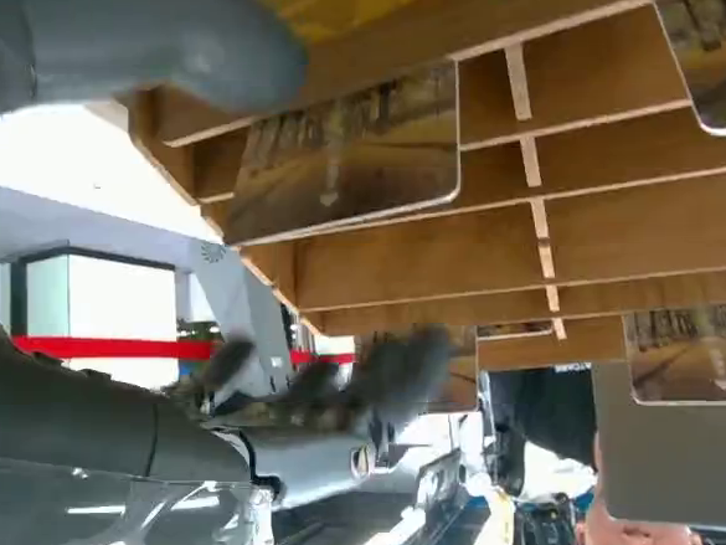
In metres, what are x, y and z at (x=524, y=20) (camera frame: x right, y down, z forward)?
(0.033, -0.053, 0.116)

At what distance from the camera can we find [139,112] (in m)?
0.146

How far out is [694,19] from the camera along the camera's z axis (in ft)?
0.331

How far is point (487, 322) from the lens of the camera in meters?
0.229

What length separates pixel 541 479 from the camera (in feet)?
6.205

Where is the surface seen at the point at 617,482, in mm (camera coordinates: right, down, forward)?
(150, 125, 326)

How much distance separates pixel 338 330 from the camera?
249 millimetres

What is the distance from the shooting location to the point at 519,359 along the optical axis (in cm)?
24.9

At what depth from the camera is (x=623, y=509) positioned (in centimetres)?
32.0

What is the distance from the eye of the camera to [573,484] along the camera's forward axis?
1898 mm

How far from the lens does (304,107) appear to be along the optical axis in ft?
0.451

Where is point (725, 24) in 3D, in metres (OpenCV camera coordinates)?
(0.062, -0.043, 0.098)
